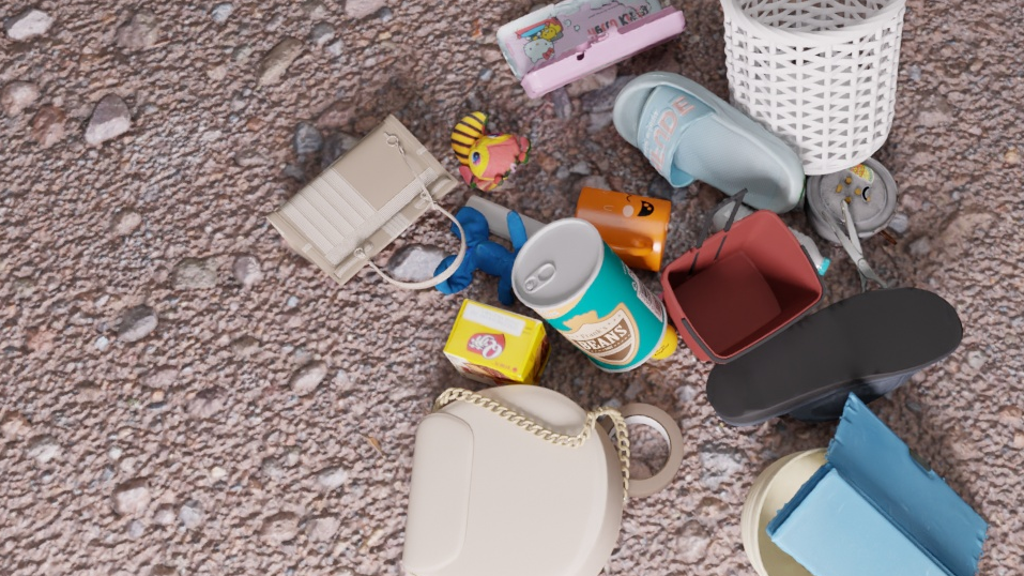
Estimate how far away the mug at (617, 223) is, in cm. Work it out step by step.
Endpoints: (575, 214), (668, 229)
True size ~ 10.1 cm
Apparent size = sqrt((668 - 575)**2 + (229 - 214)**2) = 94 px
Focal length ~ 980 px
Distance from the camera = focal length * true size / apparent size = 980 * 10.1 / 94 = 105.3 cm
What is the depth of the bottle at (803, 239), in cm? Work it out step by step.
Endpoints: (713, 213), (830, 261)
True size ~ 14.0 cm
Apparent size = sqrt((830 - 713)**2 + (261 - 213)**2) = 126 px
Distance from the camera = focal length * true size / apparent size = 980 * 14.0 / 126 = 108.9 cm
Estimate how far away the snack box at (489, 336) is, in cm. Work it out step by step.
Endpoints: (449, 332), (546, 361)
True size ~ 10.4 cm
Apparent size = sqrt((546 - 449)**2 + (361 - 332)**2) = 101 px
Distance from the camera = focal length * true size / apparent size = 980 * 10.4 / 101 = 100.9 cm
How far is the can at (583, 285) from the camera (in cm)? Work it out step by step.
Endpoints: (534, 233), (647, 361)
True size ~ 17.2 cm
Apparent size = sqrt((647 - 534)**2 + (361 - 233)**2) = 171 px
Distance from the camera = focal length * true size / apparent size = 980 * 17.2 / 171 = 98.6 cm
